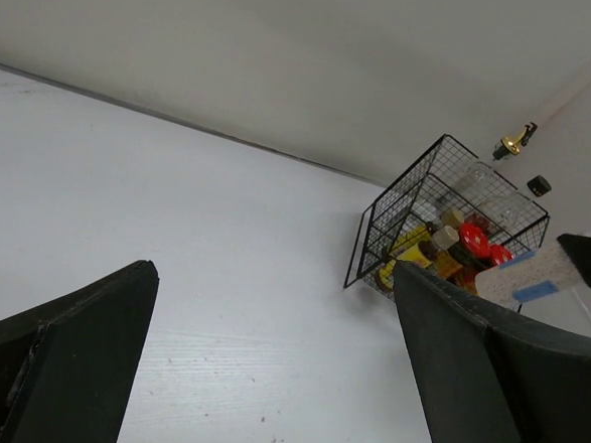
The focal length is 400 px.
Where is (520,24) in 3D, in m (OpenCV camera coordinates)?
(0.401, -0.351, 0.705)

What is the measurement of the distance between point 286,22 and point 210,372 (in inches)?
20.45

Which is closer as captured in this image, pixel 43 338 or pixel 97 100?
pixel 43 338

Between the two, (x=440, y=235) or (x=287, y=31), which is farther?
(x=287, y=31)

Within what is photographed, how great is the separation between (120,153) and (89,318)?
542mm

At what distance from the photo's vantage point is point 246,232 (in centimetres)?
62.4

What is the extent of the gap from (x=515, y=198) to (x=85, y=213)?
0.658 m

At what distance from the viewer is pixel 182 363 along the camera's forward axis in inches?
17.77

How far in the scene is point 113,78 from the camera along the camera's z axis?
2.054 ft

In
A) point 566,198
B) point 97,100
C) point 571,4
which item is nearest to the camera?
point 97,100

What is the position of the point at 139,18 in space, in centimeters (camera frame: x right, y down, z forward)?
(-22.7, -29.4, 56.6)

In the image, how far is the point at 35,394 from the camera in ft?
0.256

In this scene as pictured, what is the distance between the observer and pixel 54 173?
0.506 metres

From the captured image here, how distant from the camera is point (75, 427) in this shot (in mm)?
92

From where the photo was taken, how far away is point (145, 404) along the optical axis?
0.406m

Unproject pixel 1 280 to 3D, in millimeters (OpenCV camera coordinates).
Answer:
(-307, 62, 402)

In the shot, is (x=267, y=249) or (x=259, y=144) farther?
(x=259, y=144)

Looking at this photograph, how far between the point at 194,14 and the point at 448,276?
1.938 feet

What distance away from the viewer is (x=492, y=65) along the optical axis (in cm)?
76.5

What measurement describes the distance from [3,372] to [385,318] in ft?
2.154

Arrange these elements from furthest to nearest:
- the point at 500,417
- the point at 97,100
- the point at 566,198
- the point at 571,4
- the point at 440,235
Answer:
the point at 566,198
the point at 571,4
the point at 97,100
the point at 440,235
the point at 500,417

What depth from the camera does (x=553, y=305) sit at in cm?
81.8

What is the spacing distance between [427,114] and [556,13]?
26.8cm
